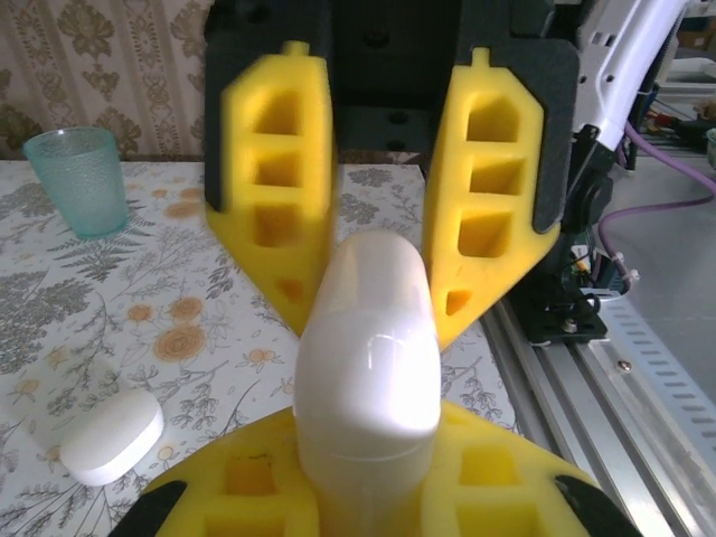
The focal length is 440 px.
The teal cup — how long is it? No need to be exact. Tell me briefly.
Looks like 4 in.

